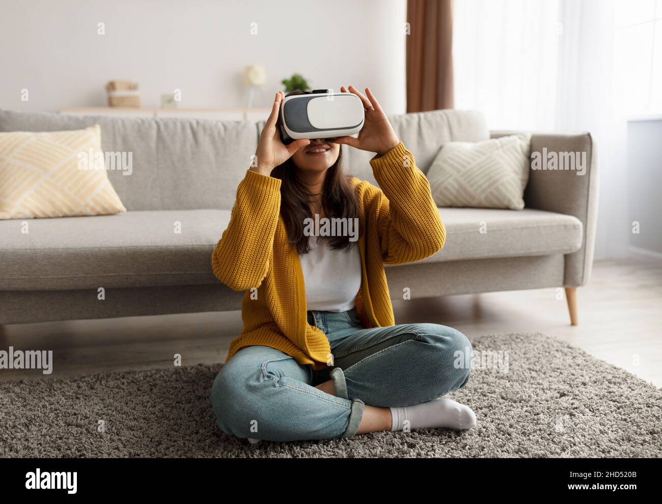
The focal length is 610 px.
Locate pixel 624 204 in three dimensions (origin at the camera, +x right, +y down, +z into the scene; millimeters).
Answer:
(1555, -251, 3254)

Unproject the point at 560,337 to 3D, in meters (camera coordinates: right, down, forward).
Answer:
(0.77, 0.28, 2.06)

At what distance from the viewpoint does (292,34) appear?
4367 millimetres

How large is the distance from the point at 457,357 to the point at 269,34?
3.59 meters

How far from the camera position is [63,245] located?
1.67 m

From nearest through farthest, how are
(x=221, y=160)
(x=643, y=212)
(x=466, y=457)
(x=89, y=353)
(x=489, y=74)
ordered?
(x=466, y=457) < (x=89, y=353) < (x=221, y=160) < (x=643, y=212) < (x=489, y=74)

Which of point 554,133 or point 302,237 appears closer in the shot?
point 302,237

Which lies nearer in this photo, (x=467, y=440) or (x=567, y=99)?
(x=467, y=440)

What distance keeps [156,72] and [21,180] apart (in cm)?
245

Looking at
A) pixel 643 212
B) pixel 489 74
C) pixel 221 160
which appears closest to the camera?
pixel 221 160

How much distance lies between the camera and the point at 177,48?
4.21 m

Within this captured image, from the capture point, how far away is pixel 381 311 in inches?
56.7

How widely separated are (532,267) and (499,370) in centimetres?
56

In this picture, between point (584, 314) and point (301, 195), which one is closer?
point (301, 195)

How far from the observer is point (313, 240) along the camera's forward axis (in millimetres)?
1390

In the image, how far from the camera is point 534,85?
11.5ft

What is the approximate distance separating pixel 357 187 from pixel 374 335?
1.16ft

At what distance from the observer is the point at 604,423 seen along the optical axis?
1371 mm

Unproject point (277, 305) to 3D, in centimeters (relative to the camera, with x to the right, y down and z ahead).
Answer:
(-12, 12, 133)

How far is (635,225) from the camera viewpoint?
10.9 ft

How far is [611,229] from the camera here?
3.28m

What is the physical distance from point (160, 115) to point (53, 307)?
2.37 meters

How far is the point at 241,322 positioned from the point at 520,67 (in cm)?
238
